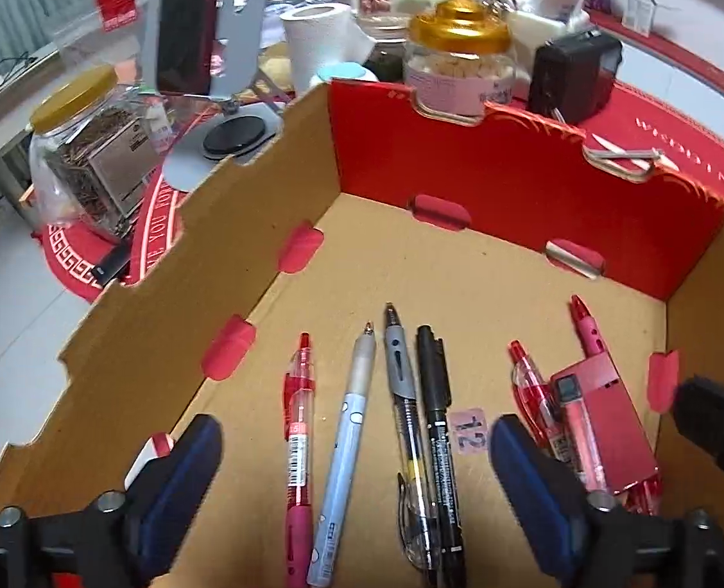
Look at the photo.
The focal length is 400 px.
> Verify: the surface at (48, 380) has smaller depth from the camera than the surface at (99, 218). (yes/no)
no
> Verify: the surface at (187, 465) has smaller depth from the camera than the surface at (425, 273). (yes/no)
yes
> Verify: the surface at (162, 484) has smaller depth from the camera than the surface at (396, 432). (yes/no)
yes
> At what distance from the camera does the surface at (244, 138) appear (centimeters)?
It's about 32.8cm away.
